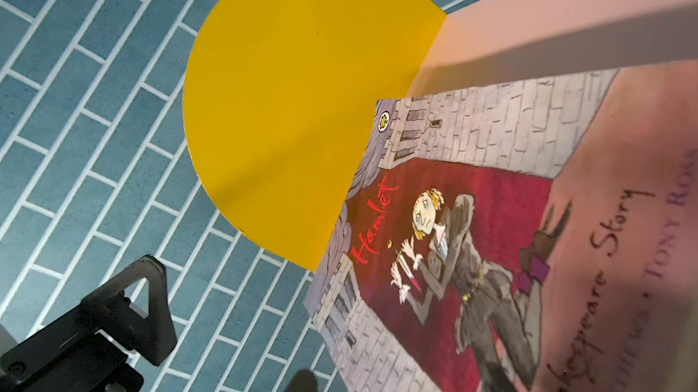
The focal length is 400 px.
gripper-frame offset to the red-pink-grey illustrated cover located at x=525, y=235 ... 1.6 in right, then 0.5 in up, then 1.4 in forward
